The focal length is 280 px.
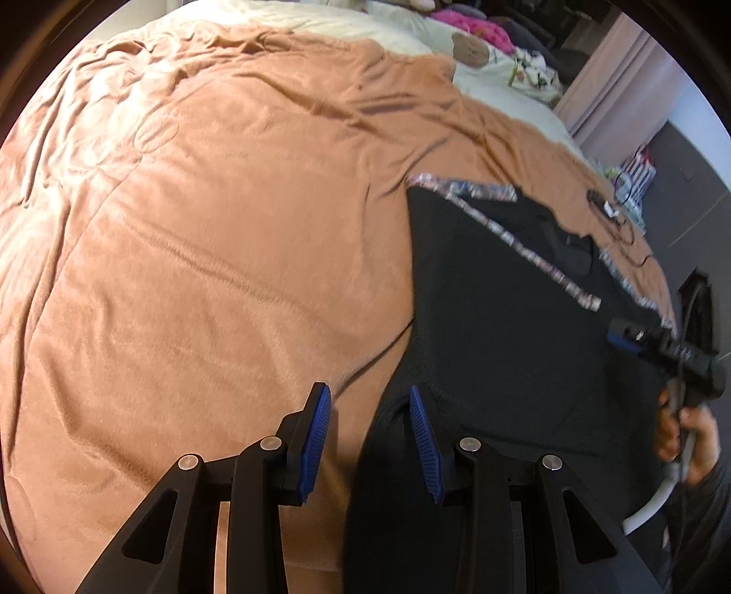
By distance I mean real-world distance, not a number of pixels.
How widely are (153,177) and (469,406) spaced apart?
1.038 feet

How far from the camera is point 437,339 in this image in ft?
0.566

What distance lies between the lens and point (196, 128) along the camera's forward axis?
208 millimetres

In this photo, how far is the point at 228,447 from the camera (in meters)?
0.121

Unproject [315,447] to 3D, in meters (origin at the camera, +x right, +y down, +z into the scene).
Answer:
(-0.017, 0.044, 0.086)

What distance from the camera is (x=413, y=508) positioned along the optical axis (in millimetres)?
120

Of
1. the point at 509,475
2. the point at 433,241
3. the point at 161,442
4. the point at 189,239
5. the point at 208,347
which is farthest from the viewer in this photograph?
the point at 433,241

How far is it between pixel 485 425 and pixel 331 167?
0.799ft

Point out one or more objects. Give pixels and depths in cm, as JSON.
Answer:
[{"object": "rumpled rust-orange blanket", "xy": [192, 255], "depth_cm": 16.1}]

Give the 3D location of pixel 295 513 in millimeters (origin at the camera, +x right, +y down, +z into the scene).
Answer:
(-35, 100, 113)

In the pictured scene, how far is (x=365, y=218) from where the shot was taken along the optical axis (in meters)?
0.219

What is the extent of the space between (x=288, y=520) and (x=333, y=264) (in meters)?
0.160

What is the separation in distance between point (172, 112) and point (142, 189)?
12.4 cm

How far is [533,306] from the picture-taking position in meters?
0.209

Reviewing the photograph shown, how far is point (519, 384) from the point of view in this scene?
0.172 metres

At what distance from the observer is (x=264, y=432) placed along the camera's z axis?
130mm

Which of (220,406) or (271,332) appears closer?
(220,406)
